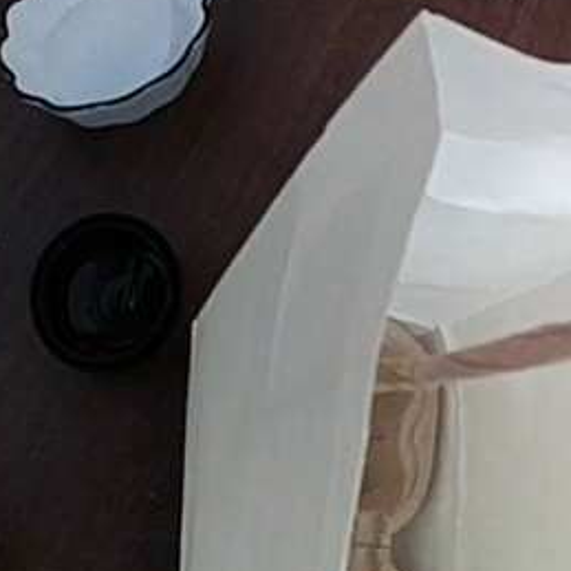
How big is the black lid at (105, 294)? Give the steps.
True size: about 8.7 cm
Edge pixels: (105, 214), (105, 369)
Apparent size = 369 - 214 = 155 px
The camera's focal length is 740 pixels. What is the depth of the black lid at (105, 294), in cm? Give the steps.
Depth = focal length * true size / apparent size = 740 * 8.7 / 155 = 41.5 cm
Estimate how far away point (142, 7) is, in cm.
46.0
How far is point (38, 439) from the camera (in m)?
0.400
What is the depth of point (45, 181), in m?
0.443
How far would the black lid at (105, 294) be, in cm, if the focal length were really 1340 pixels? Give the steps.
Depth = focal length * true size / apparent size = 1340 * 8.7 / 155 = 75.2 cm
